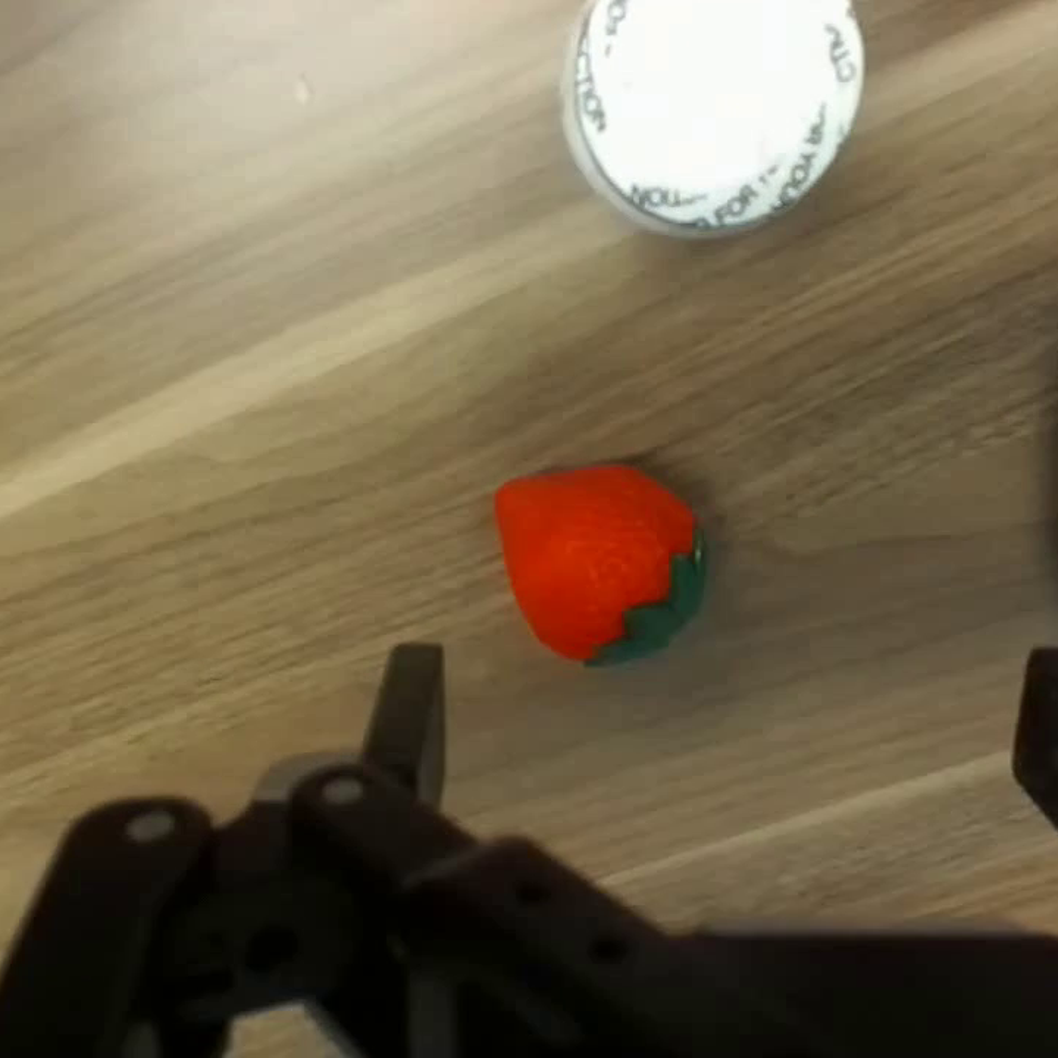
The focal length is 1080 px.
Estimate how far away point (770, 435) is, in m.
0.248
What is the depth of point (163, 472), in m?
0.263
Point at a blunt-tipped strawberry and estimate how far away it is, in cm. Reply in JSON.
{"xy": [594, 560], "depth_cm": 21.8}
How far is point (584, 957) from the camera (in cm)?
8.4
